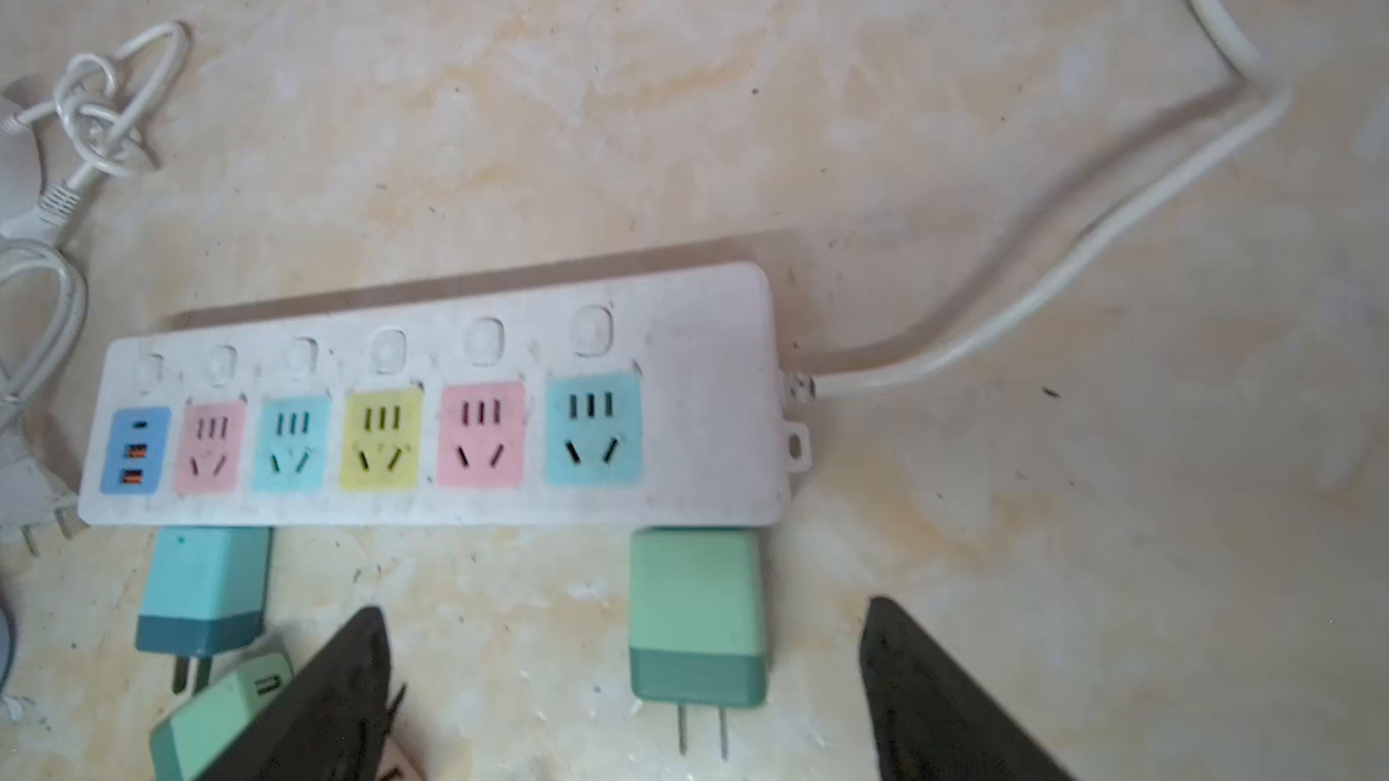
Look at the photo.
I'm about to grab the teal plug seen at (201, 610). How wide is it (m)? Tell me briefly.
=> 0.05 meters wide.
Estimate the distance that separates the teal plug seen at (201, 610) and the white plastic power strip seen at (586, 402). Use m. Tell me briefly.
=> They're about 0.17 meters apart.
